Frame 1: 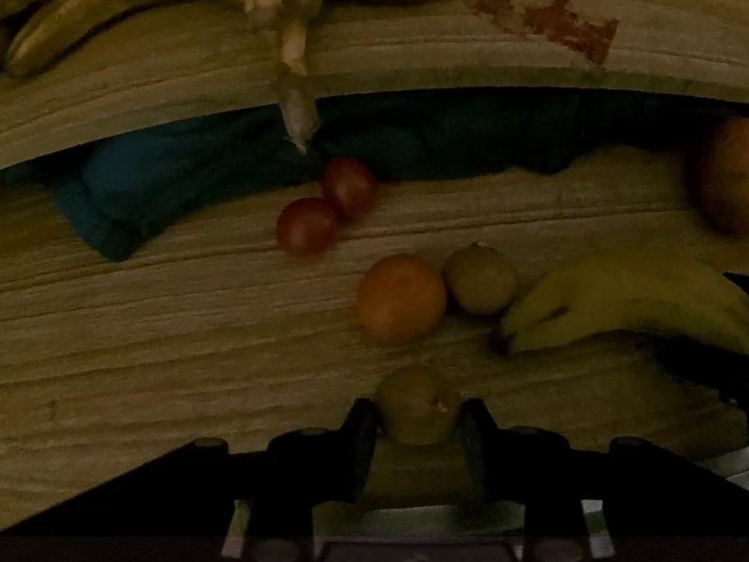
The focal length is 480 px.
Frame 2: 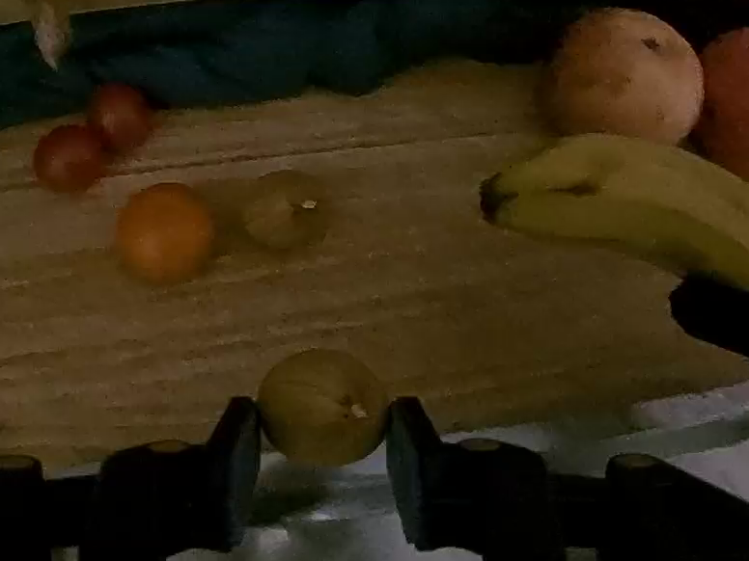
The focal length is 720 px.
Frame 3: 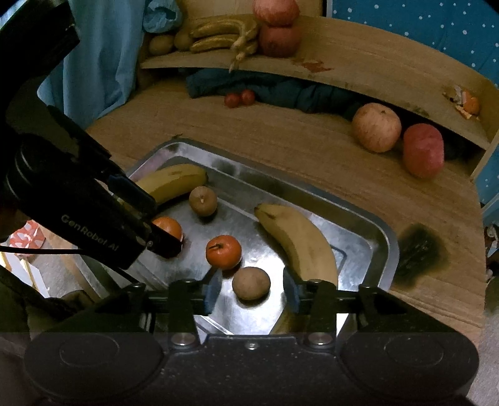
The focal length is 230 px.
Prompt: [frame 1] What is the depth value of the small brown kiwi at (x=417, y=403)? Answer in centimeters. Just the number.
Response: 14.5

